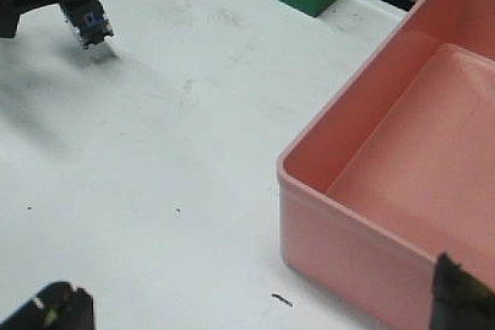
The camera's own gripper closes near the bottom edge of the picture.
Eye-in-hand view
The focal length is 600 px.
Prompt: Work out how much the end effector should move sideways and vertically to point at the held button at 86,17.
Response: Left: 138 mm / up: 3 mm.

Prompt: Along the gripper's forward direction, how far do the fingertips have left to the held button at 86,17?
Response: Around 407 mm.

